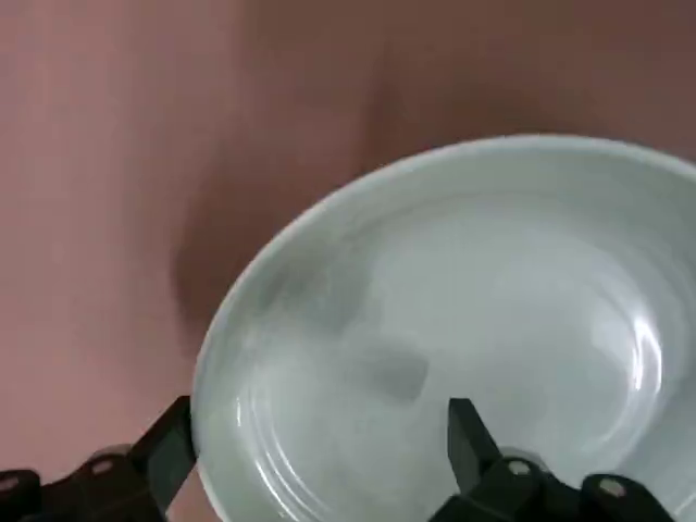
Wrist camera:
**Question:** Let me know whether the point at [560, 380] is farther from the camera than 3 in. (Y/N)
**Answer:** Y

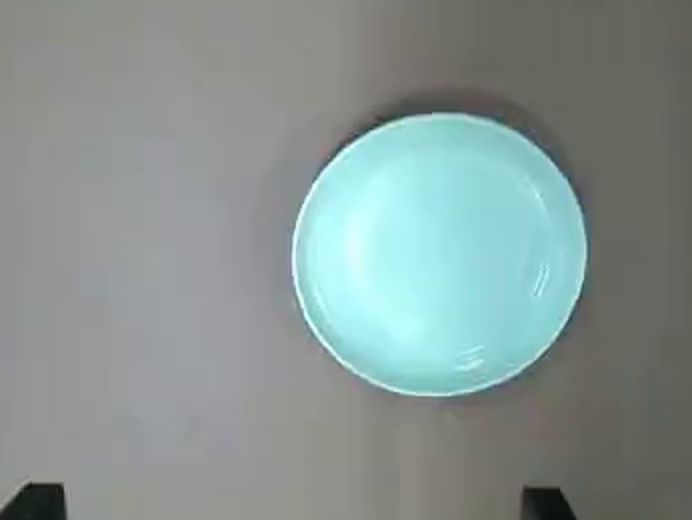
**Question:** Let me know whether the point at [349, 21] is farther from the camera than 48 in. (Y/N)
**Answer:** N

